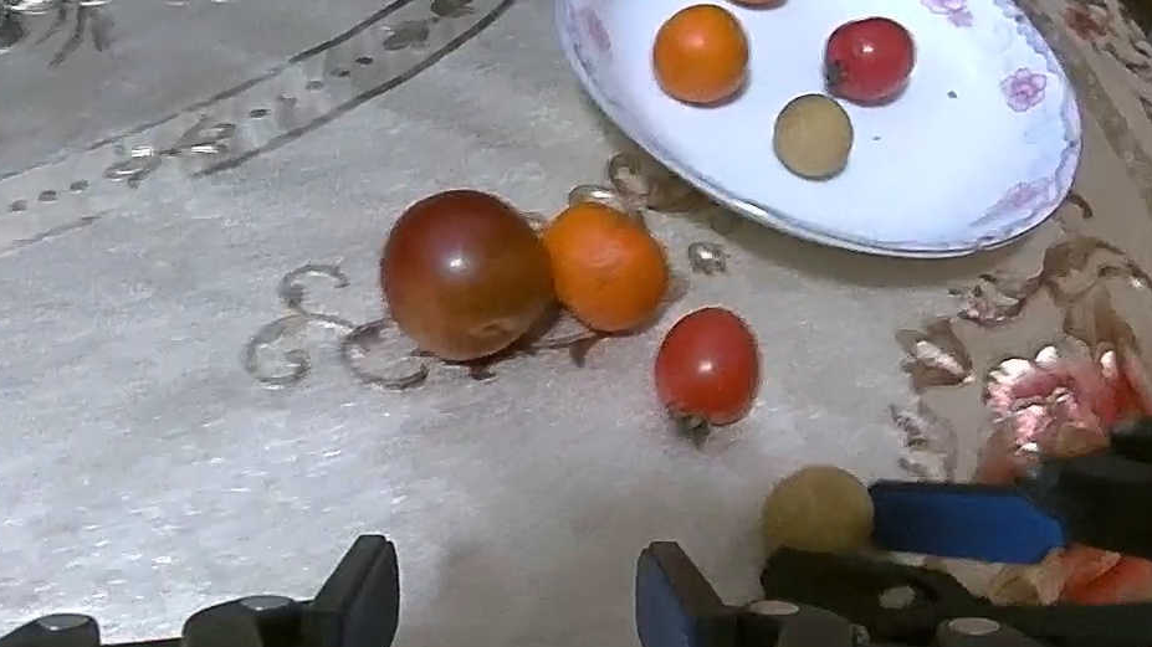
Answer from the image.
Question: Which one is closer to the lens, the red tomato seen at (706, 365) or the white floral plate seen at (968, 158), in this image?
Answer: red tomato

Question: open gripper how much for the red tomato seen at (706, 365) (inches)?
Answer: 1.1

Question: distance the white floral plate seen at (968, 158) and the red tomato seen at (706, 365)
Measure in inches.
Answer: 5.7

